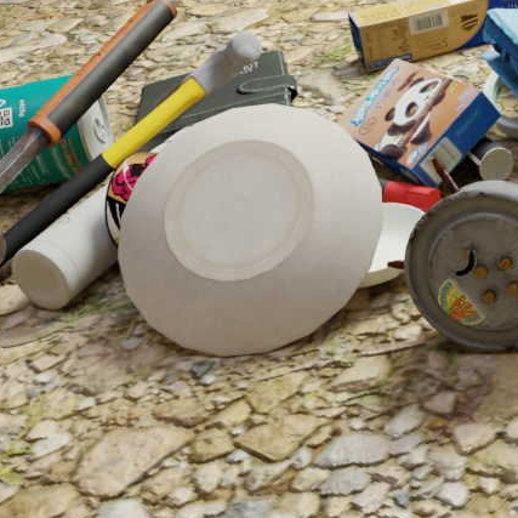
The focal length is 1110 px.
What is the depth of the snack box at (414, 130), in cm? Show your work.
Endpoints: (379, 76), (474, 149)
Actual span ≈ 10.1 cm
Span in pixels = √((474 − 379)² + (149 − 76)²) = 120 px
Distance from the camera = focal length × actual span ÷ span in pixels = 1110 × 10.1 ÷ 120 = 93.4 cm
